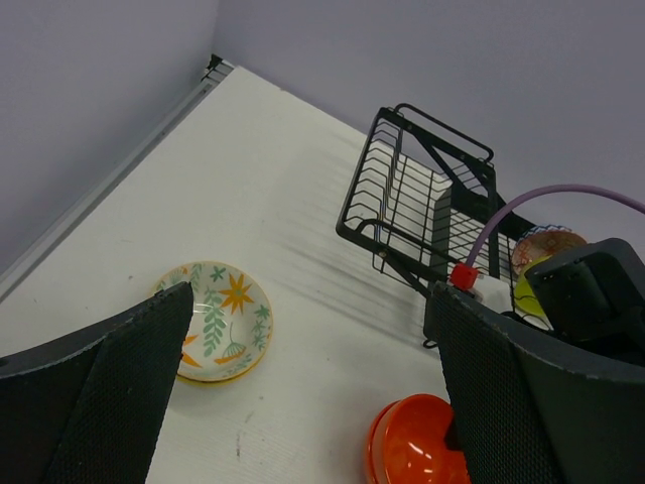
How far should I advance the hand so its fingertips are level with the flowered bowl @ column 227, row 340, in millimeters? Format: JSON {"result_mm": 119}
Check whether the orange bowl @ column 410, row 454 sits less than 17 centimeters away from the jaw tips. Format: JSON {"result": false}
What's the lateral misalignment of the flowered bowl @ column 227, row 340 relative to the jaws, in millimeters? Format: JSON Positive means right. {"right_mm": -97}
